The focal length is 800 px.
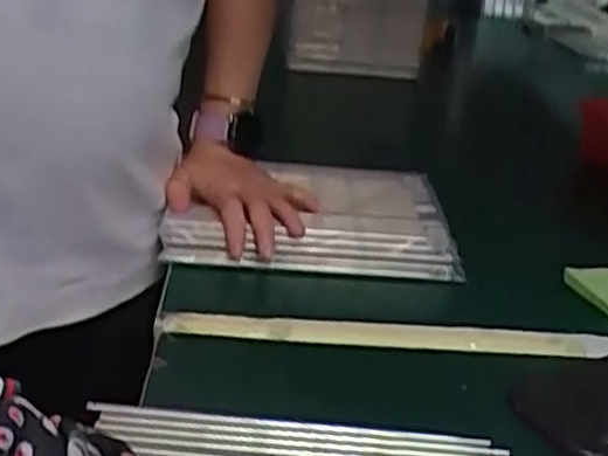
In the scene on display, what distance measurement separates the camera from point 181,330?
57.8cm

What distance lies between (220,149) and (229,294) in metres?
0.15

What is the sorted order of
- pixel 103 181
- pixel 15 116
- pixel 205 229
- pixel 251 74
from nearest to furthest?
pixel 15 116, pixel 103 181, pixel 205 229, pixel 251 74

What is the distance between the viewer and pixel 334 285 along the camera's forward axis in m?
0.69

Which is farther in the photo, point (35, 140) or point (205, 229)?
point (205, 229)

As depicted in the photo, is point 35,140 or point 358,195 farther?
point 358,195

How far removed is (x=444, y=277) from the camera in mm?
694

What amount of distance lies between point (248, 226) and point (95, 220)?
139 millimetres

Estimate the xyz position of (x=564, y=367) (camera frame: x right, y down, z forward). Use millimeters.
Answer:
(195, 105, 596)

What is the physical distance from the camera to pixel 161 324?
1.914 ft

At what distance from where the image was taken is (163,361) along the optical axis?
21.11 inches

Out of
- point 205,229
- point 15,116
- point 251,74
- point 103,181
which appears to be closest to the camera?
point 15,116

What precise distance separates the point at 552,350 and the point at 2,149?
1.385ft

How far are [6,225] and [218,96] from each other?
301 millimetres

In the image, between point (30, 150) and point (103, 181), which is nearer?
point (30, 150)

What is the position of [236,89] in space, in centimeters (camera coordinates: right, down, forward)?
(-6.5, -13.4, 77.0)

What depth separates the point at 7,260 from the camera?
560mm

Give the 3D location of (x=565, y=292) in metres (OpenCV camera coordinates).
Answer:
(0.231, 0.057, 0.705)

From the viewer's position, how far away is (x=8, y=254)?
55.6 centimetres

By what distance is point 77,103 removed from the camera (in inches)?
19.58

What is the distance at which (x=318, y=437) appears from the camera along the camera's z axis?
469 mm

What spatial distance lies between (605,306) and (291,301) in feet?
0.87

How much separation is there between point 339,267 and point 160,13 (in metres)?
0.27
